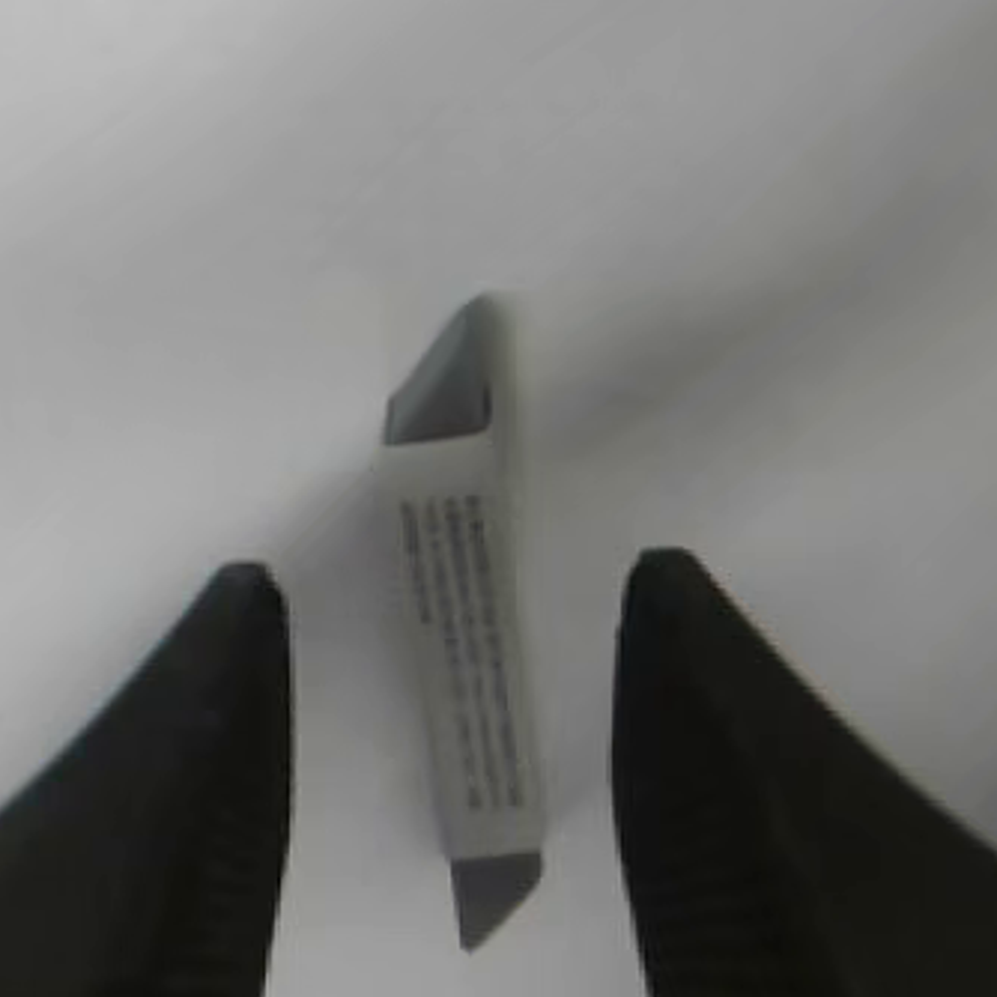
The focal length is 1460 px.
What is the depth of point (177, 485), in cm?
14.1
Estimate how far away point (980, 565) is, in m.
0.144
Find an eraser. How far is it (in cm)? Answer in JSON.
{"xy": [464, 664], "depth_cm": 13.5}
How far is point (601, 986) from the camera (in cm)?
16.2
